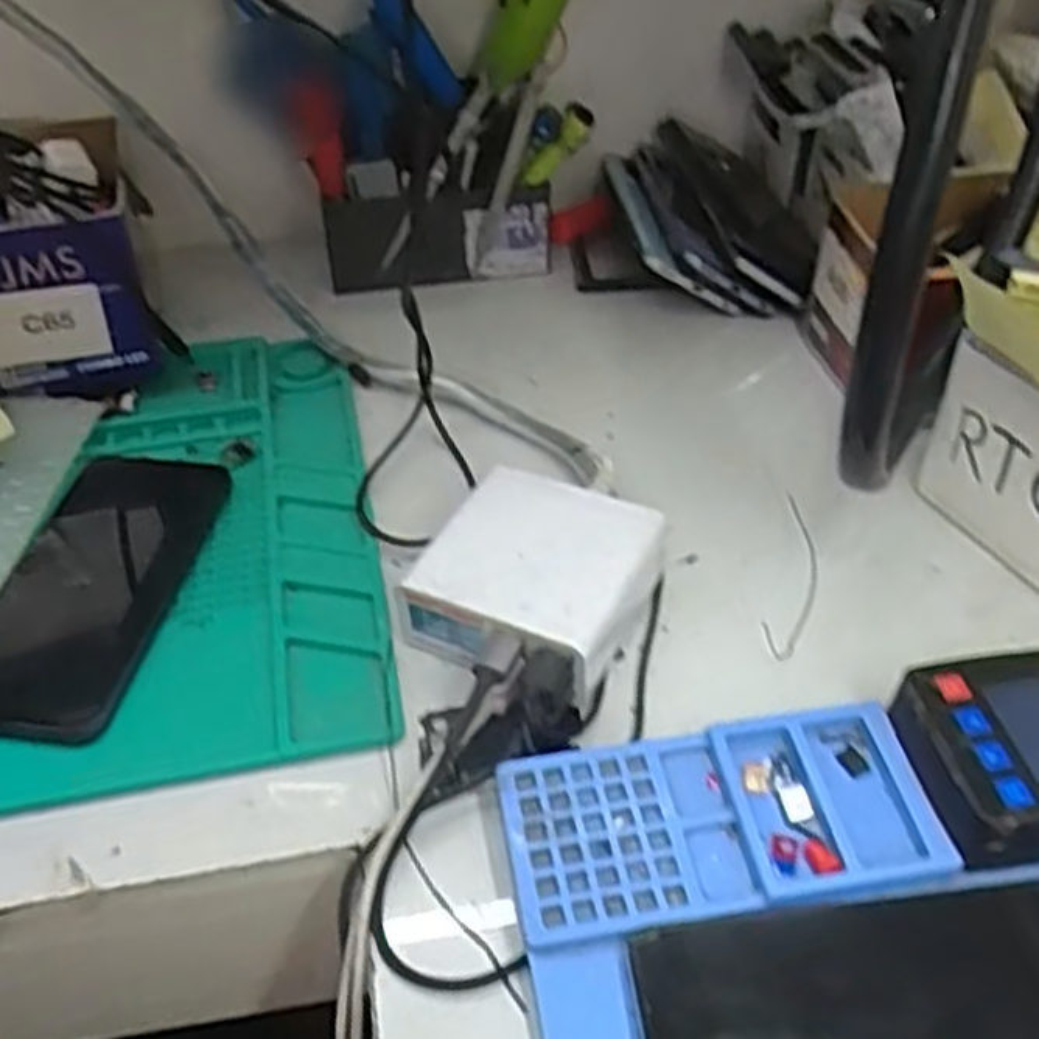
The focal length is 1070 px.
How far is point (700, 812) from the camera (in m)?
0.374
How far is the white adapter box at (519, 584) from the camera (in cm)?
45.9
